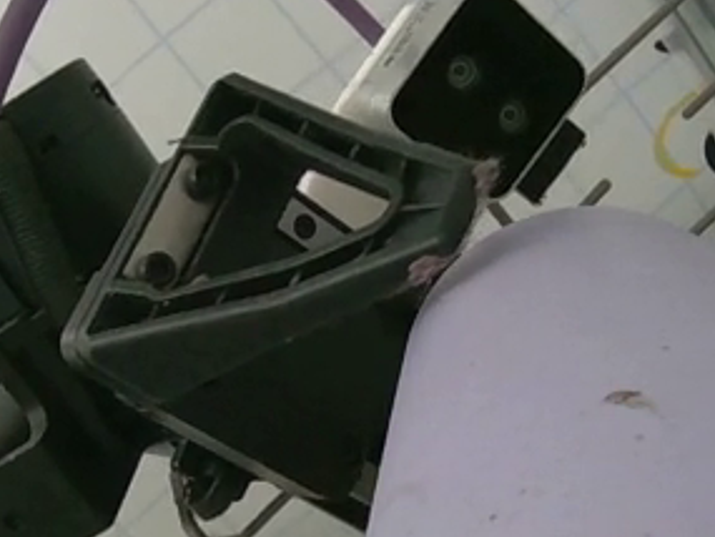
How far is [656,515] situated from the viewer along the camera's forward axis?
0.230 ft

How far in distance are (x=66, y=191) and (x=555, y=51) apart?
132mm

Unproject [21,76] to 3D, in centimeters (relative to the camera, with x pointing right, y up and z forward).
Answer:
(-23.8, 13.5, 69.2)

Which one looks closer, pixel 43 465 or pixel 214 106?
pixel 214 106

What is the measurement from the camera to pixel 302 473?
207 millimetres

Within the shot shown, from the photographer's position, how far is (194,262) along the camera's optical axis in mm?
185

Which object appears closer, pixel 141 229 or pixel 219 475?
pixel 141 229

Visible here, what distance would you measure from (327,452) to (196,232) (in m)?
0.056

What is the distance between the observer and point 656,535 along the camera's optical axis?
6.8 cm

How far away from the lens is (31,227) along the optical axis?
0.259m

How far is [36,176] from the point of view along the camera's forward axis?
260mm

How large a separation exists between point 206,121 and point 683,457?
13.7 cm

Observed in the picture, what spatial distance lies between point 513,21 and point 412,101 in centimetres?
3.1

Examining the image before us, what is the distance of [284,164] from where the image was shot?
190 mm

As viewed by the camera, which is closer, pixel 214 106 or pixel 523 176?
pixel 214 106

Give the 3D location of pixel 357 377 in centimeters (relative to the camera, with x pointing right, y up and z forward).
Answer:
(0.0, -2.4, 21.4)

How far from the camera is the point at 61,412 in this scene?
0.277 m

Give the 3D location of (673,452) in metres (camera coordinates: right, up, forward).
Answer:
(0.025, -0.015, 0.078)

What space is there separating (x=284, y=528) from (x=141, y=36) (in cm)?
39.0

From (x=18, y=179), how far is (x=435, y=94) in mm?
110

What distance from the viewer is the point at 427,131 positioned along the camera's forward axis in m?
0.242
